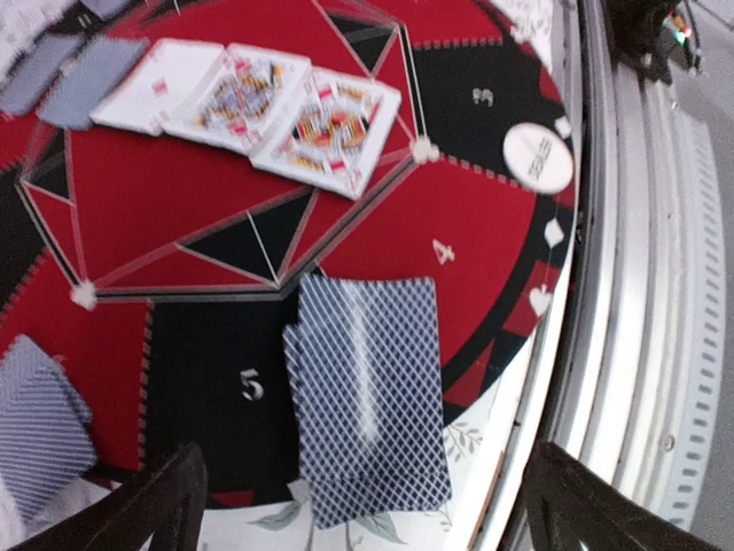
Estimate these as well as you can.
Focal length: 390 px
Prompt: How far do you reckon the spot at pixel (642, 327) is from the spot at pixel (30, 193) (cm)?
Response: Best guess: 40.2 cm.

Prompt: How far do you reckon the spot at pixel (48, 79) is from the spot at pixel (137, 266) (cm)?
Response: Best guess: 20.9 cm.

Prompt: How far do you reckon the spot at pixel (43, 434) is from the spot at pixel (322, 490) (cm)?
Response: Best guess: 15.1 cm.

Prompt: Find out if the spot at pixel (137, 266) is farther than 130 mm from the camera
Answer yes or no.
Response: Yes.

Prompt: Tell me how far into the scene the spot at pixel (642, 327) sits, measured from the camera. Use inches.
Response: About 7.6 in.

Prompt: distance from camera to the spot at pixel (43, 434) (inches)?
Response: About 5.7 in from the camera.

